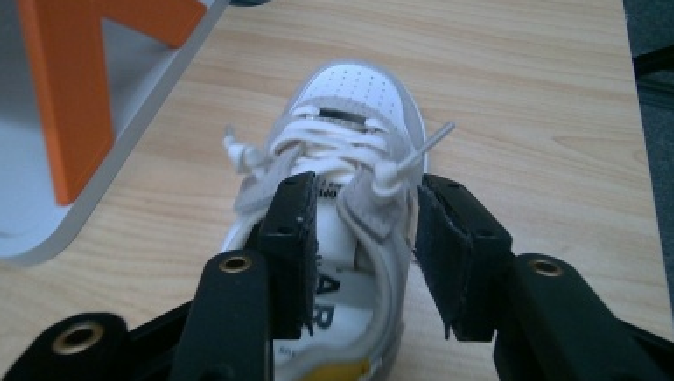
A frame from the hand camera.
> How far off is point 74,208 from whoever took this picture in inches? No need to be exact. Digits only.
7
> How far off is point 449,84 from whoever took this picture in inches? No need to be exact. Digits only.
9
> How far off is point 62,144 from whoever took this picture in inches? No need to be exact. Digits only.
6
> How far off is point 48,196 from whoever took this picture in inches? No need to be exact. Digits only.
7
